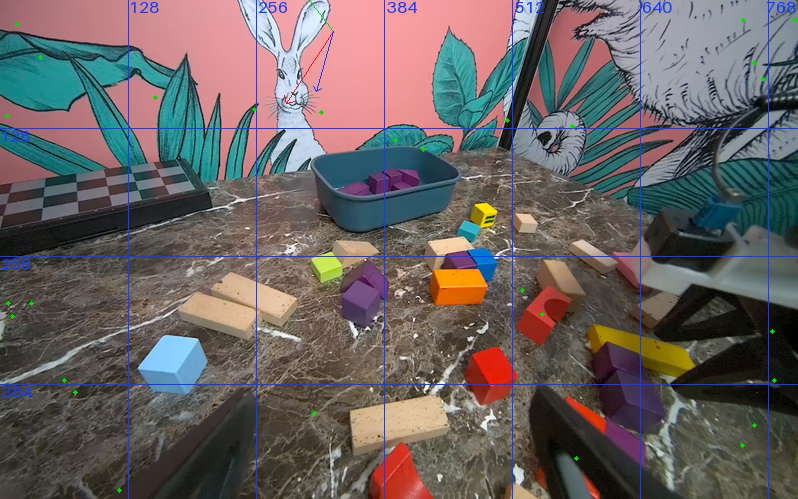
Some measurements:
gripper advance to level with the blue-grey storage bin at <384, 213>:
33.8 centimetres
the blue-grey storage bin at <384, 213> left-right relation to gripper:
left
